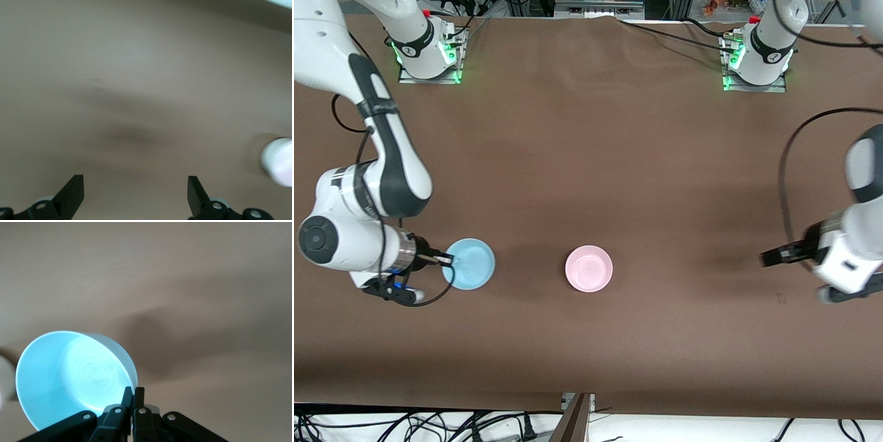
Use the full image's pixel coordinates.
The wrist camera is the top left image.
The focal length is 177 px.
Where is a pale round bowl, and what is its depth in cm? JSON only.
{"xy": [278, 162], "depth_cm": 44.8}
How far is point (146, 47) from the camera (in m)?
0.393
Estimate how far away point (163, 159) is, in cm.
45.2
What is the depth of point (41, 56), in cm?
38.1
